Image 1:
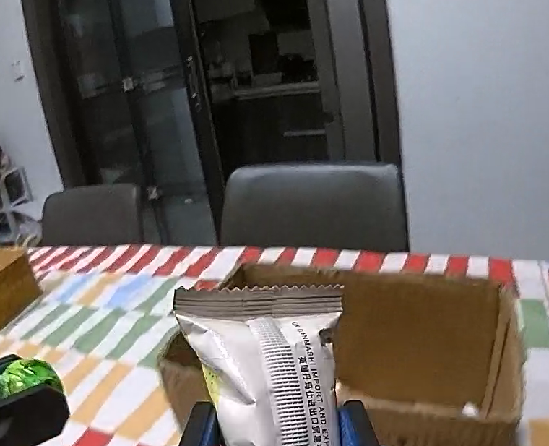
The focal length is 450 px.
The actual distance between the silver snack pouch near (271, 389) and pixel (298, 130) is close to 3.518 metres.
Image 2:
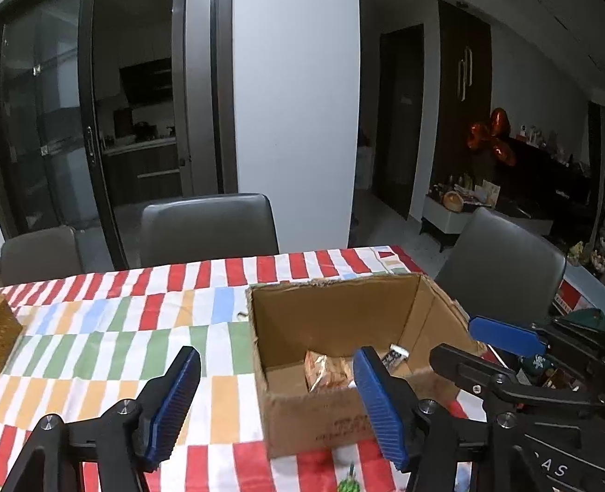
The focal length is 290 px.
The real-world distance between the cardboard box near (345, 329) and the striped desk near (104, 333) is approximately 0.418 metres.
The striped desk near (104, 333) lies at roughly 0.404 metres from the camera.
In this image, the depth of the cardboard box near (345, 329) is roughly 0.367 metres.
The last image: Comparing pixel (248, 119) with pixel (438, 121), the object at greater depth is pixel (438, 121).
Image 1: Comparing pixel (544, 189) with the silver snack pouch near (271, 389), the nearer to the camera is the silver snack pouch near (271, 389).
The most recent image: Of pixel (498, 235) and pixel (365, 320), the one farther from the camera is pixel (498, 235).
